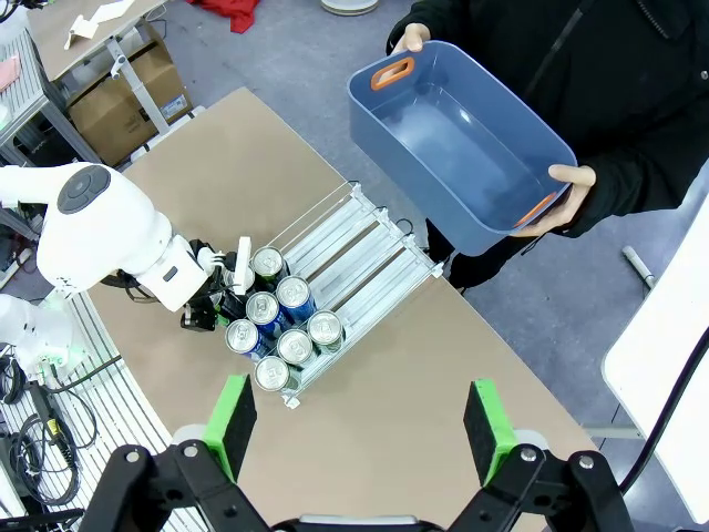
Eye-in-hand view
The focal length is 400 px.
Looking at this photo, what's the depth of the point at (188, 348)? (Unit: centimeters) 71.6 cm.
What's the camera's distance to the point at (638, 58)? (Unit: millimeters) Approximately 375 mm.
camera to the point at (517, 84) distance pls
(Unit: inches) Roughly 21.6 in.
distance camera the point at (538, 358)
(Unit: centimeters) About 162.4 cm from the camera.
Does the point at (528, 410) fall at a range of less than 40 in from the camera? yes
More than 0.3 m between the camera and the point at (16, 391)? yes
